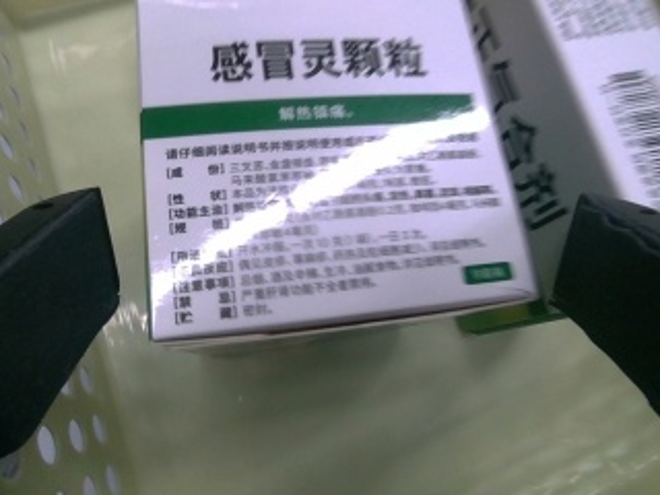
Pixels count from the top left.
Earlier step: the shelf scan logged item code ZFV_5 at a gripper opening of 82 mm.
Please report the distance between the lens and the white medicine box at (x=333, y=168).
91 mm
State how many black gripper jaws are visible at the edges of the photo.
two
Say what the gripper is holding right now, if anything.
nothing
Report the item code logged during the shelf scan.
ZFV_5
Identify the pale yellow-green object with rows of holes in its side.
a plastic basket
